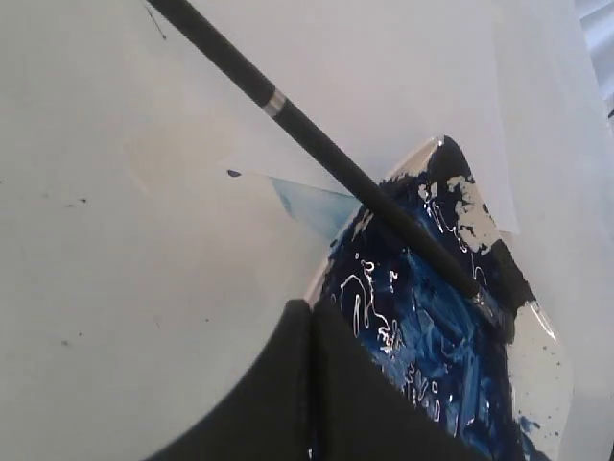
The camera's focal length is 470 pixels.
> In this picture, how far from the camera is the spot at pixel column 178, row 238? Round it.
17 centimetres
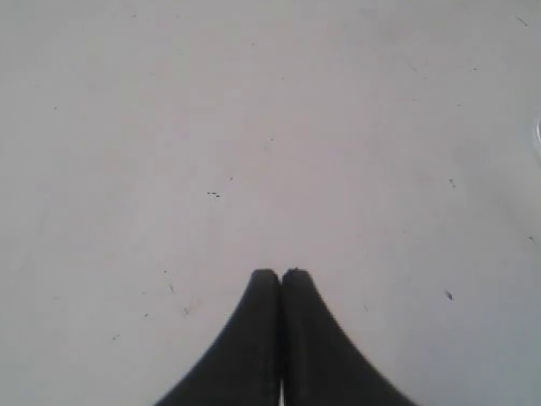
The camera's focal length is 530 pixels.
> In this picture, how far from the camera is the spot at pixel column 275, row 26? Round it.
44 centimetres
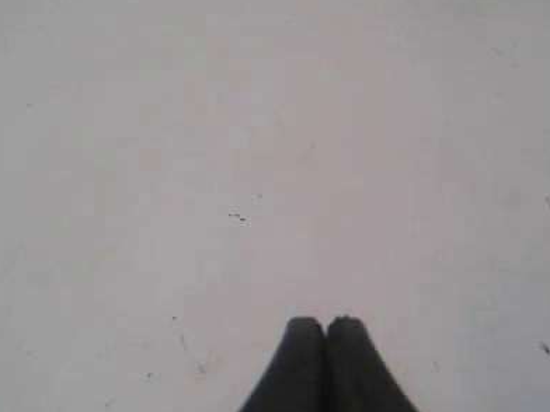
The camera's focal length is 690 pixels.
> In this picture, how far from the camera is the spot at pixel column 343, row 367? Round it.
10 centimetres
